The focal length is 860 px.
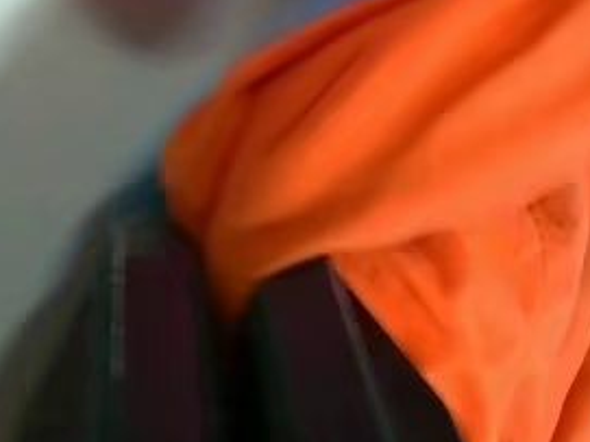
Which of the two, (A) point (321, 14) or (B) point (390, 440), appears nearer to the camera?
(B) point (390, 440)

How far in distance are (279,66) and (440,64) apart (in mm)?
17

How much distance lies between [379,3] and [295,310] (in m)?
0.039

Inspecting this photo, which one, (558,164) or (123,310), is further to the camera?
(558,164)

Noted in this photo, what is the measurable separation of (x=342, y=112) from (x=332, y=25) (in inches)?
0.51

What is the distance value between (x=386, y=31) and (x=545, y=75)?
20mm

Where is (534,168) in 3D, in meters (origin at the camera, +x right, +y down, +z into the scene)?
(0.026, -0.006, 0.101)

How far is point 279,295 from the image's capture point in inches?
2.95

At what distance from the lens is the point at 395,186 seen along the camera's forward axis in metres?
0.088

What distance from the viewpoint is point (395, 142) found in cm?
9.0

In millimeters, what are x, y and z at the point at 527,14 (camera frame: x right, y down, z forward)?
(26, -23, 99)

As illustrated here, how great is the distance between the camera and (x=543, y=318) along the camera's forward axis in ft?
0.365

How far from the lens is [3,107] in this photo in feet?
0.309

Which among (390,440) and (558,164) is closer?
(390,440)

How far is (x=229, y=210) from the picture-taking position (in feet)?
0.269

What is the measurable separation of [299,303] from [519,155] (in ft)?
0.120

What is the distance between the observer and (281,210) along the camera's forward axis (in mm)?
82

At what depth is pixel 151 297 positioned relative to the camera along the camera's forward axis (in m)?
0.070

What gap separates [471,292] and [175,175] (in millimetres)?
33

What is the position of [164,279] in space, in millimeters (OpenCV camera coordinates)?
(-11, 5, 71)

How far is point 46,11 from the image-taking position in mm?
99
